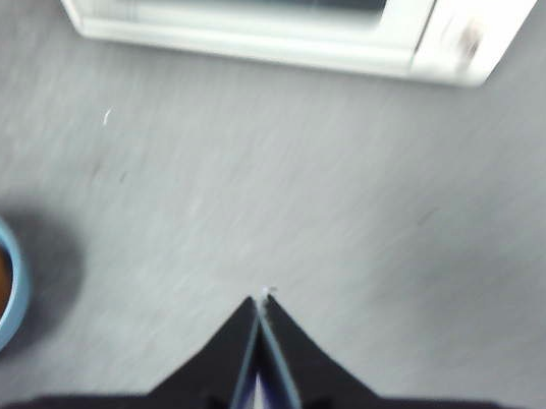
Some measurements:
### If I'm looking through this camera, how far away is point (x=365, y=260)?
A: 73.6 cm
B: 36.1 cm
B

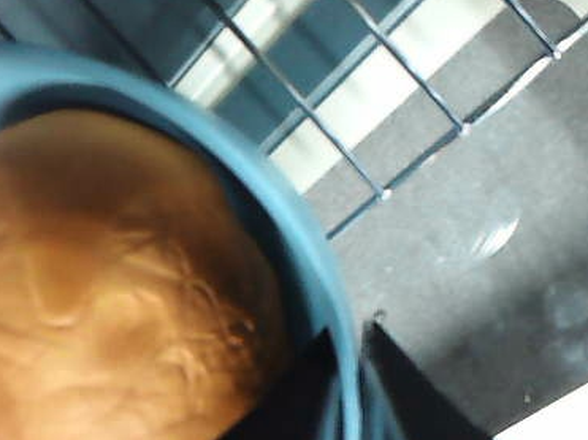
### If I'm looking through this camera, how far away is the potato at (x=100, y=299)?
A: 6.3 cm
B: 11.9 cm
B

